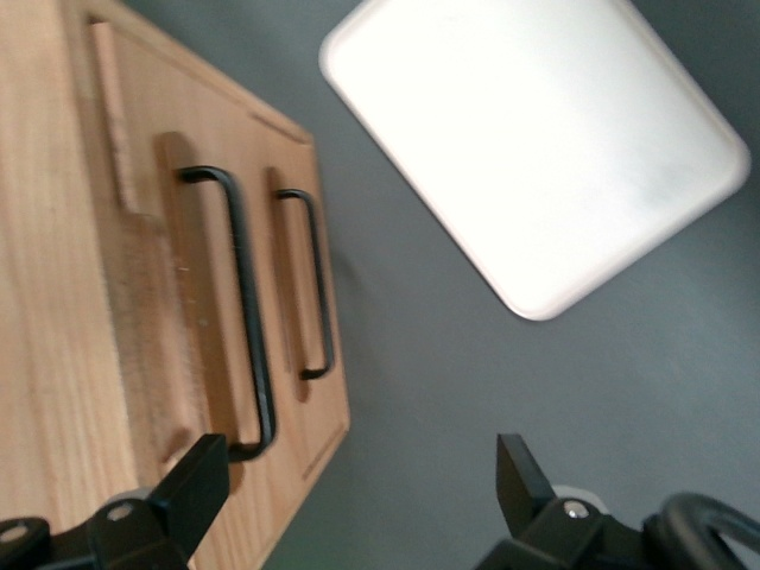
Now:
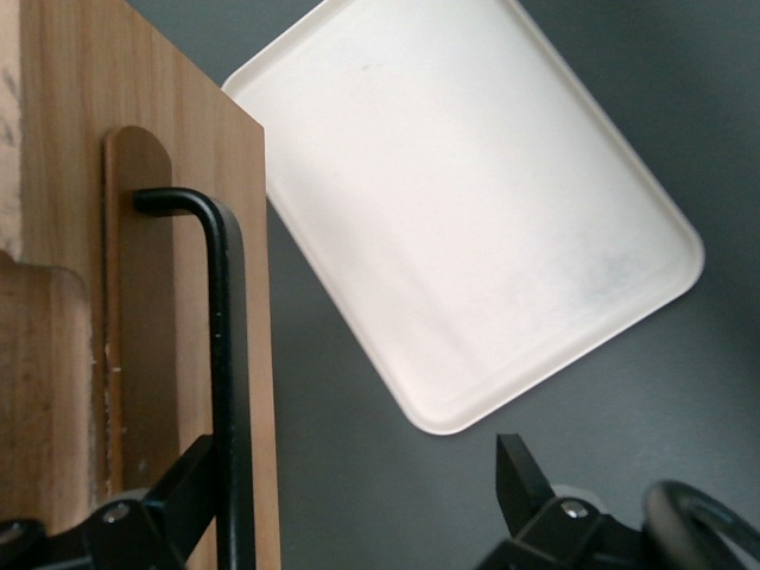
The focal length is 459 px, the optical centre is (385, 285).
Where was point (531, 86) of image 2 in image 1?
[600, 19]
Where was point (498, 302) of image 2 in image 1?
[575, 209]
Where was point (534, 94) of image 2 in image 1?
[603, 26]
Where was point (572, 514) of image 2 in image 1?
on the gripper
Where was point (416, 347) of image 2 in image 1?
[507, 251]
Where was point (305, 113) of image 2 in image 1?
[399, 56]
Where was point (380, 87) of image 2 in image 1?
[465, 28]
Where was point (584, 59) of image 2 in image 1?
out of view
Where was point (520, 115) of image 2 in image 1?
[591, 47]
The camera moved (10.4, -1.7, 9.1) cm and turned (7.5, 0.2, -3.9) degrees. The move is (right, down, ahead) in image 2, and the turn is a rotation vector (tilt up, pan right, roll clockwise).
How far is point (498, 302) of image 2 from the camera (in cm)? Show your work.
Match in image 1: (575, 209)
Lens distortion: small
Without the rotation = (575, 209) rotated by (-7.5, -0.2, 3.9) degrees = (574, 283)
Disparity in x = 574 - 498 = 76 px
Pixels from centre = 574 - 385 = 189 px
Depth = (focal length * move right - pixels from centre * move ahead) / disparity = (459 * 10.4 - 189 * 9.1) / 76 = (4773.6 - 1719.9) / 76 = 3053.7 / 76 = 40.2 cm
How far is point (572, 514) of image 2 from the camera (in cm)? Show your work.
Match in image 1: it moves with the camera, so can't triangulate
Depth ~ 9.3 cm
